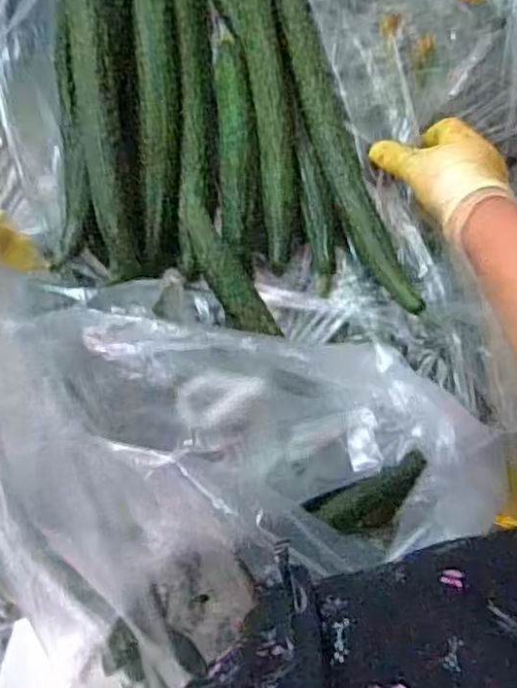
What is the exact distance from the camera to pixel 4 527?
18.49 inches

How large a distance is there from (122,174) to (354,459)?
0.969 feet

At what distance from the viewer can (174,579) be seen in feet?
1.55

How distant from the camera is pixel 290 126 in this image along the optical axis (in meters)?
0.58

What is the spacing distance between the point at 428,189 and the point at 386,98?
0.13 m

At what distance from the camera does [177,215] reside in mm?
576

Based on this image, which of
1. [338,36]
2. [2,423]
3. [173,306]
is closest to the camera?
[2,423]

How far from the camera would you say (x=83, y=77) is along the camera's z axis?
0.54m

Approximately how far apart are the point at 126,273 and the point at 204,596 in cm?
25.9

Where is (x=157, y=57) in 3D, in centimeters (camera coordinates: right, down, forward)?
(-8.3, -24.2, 58.3)

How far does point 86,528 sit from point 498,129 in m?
0.52

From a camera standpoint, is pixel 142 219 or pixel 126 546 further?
pixel 142 219

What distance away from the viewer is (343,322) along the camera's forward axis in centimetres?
56.0

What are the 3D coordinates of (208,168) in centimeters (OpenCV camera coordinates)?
(-4.2, -15.3, 59.5)

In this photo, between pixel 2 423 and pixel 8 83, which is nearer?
pixel 2 423

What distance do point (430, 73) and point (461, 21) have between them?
48mm

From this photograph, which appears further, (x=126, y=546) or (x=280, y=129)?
(x=280, y=129)

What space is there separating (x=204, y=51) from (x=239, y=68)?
49mm

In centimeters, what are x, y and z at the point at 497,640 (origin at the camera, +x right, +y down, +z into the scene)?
(8.9, 11.0, 23.3)

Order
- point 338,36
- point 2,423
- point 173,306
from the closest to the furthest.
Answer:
1. point 2,423
2. point 173,306
3. point 338,36

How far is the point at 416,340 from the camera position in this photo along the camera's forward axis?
55.8cm

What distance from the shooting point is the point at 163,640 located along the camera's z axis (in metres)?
0.50

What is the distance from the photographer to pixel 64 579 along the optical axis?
1.594ft
